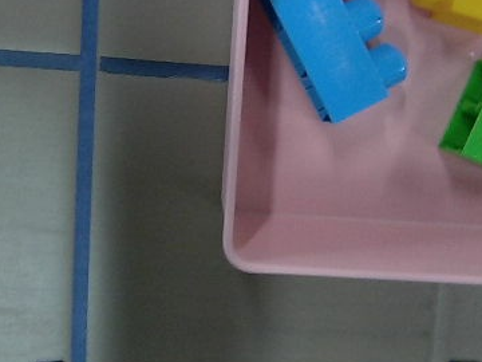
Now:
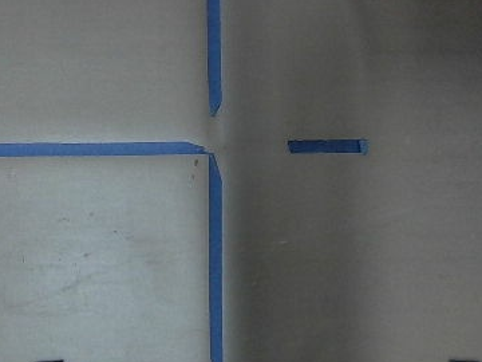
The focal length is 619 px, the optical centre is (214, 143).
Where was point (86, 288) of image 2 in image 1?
out of view
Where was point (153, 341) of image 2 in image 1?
out of view
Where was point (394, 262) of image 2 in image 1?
out of view
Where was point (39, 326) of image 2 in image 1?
out of view
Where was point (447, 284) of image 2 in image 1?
out of view
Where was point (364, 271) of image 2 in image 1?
out of view
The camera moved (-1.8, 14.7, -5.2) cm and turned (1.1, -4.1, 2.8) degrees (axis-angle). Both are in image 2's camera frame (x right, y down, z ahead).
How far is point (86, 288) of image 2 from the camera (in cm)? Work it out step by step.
In image 1: out of view, so can't triangulate
Depth ≈ 49.1 cm
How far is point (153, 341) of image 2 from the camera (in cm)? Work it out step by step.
In image 1: out of view, so can't triangulate
Depth ≈ 49.4 cm
